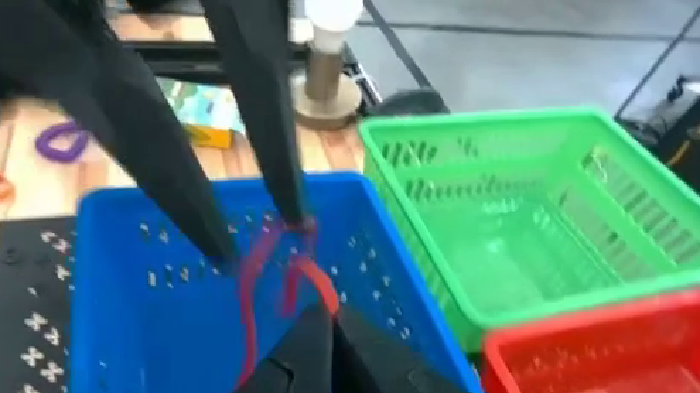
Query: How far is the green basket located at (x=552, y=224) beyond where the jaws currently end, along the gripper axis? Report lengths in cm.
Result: 16.5 centimeters along the approach axis.
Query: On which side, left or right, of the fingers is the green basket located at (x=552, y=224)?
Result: Right, that's it.
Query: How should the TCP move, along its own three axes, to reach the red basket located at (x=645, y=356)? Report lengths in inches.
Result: The hand-frame displacement from the fingertips to the red basket located at (x=645, y=356) is 5.6 inches to the right, 2.3 inches down and 2.8 inches forward.
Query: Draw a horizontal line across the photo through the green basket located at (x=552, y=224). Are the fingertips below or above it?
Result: In the photo, the fingertips are below the green basket located at (x=552, y=224).
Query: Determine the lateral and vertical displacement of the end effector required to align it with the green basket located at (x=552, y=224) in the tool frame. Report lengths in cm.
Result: You'd move 14.6 centimeters to the right and 3.1 centimeters down.
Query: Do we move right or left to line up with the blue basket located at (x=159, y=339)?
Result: left
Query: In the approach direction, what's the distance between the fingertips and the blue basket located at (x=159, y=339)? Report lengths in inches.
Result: Roughly 2.7 inches.
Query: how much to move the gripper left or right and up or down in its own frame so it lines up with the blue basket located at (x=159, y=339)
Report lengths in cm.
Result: To center the blue basket located at (x=159, y=339) on the tool axis, the gripper moves 6.6 centimeters to the left and 4.9 centimeters down.
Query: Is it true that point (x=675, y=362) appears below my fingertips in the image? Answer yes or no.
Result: Yes.
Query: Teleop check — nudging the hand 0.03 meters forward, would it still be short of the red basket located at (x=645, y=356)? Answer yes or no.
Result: Yes
